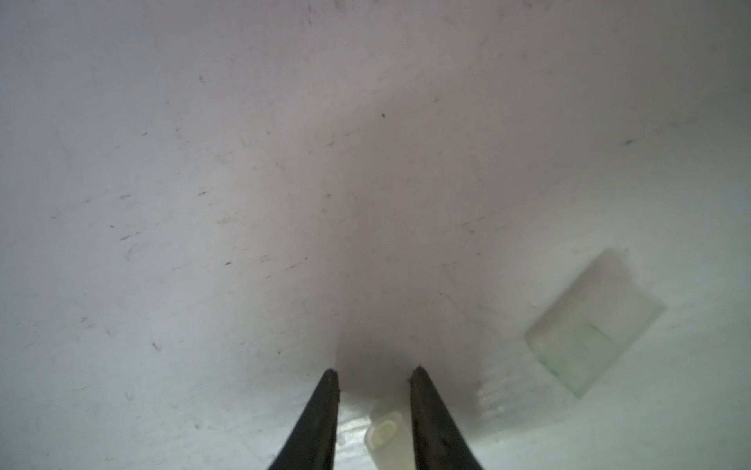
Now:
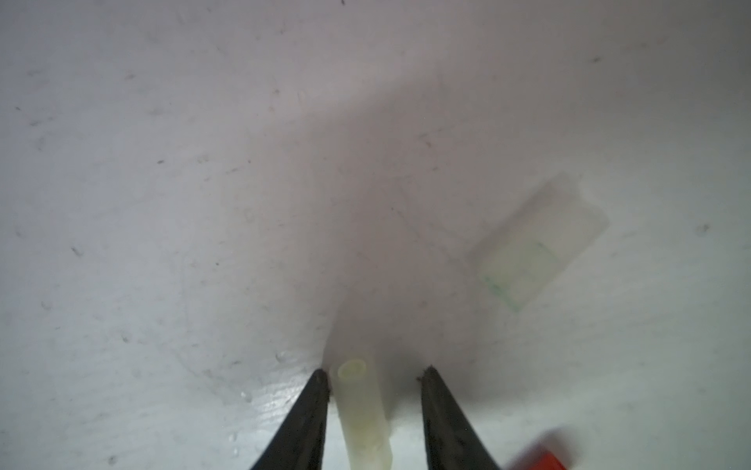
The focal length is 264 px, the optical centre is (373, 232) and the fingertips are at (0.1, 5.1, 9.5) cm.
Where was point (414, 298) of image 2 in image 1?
[469, 379]
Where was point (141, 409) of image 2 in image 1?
out of view
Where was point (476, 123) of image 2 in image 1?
[516, 208]
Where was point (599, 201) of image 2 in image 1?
[652, 280]
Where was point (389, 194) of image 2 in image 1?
[435, 279]
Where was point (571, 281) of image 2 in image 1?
[632, 364]
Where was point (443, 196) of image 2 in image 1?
[489, 278]
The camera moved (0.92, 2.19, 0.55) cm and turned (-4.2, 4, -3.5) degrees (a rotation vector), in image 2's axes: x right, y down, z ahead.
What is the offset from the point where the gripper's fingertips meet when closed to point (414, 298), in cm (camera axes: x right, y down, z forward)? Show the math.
In image 1: (469, 379)
Lens distortion: small
With the camera's turn undone = (469, 379) rotated by (4.2, -4, 3.5) degrees = (438, 357)
Parallax in y = 357 - 298 = 59 px
Pixels from centre = 357 - 232 = 125 px
Depth = (focal length * move down - pixels from centre * move ahead) / parallax = (264 * 2.19 - 125 * 0.55) / 59 = (578.16 - 68.75) / 59 = 509.41 / 59 = 8.6 cm
Right of the camera ≈ 1.4 cm
Down from the camera ≈ 2.0 cm
Offset = (right, down, depth) - fingertips = (1.4, 2.0, 8.6) - (0.1, 5.1, 9.5) = (1.3, -3.1, -0.9) cm
Between the fingers? no
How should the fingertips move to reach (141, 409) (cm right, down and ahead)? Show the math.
In image 1: out of view, so can't triangulate
Depth ≈ 10.0 cm
Right of the camera ≈ -8.8 cm
Down from the camera ≈ 6.3 cm
Offset = (right, down, depth) - fingertips = (-8.8, 6.3, 10.0) - (0.1, 5.1, 9.5) = (-8.9, 1.2, 0.5) cm
Between the fingers? no
